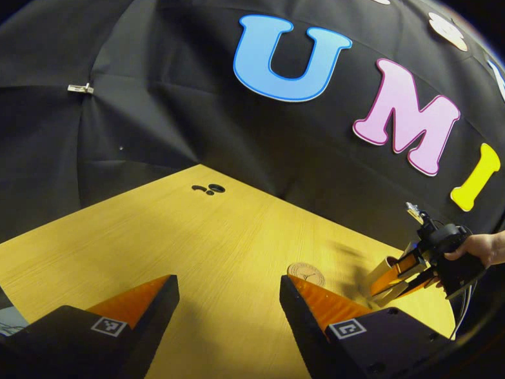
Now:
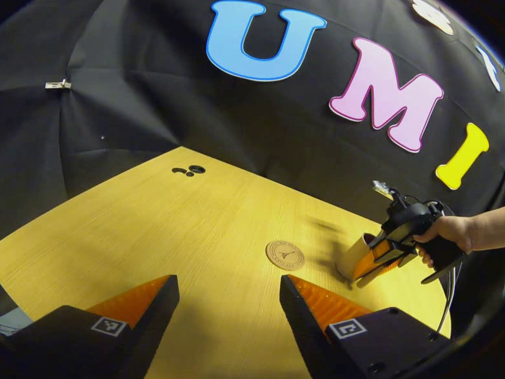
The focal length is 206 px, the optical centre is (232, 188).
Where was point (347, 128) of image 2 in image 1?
[369, 151]
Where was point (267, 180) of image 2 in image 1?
[287, 203]
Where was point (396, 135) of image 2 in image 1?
[416, 158]
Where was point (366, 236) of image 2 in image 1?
[388, 259]
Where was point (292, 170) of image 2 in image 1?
[312, 193]
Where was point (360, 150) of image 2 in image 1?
[381, 174]
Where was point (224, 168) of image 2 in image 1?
[243, 189]
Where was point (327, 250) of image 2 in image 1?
[348, 274]
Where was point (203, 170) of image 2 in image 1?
[223, 190]
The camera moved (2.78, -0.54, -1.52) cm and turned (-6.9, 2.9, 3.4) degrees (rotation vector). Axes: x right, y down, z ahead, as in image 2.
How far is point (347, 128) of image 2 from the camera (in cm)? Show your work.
Same point in image 1: (369, 151)
Lens distortion: too large to triangulate
Depth by eye ~ 52.4 cm
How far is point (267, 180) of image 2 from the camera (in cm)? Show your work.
Same point in image 1: (287, 203)
Lens distortion: small
With the camera's turn undone = (287, 203) rotated by (6.9, -2.9, -3.4) degrees = (276, 175)
Parallax in x = 276 - 267 = 9 px, too small to triangulate
Depth by eye ~ 70.2 cm
